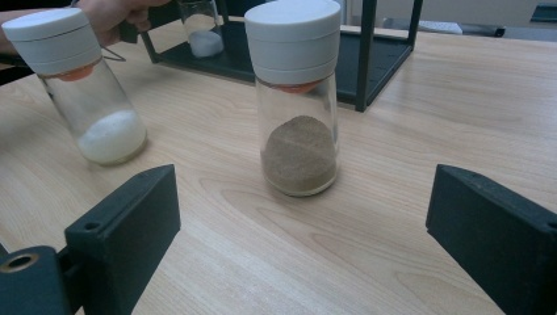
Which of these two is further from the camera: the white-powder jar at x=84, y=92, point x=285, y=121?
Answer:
the white-powder jar at x=84, y=92
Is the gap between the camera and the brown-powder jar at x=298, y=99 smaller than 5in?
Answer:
nope
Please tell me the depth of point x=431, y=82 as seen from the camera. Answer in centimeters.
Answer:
37.3cm
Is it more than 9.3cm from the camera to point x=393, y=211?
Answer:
yep
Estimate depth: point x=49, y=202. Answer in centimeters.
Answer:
26.6cm
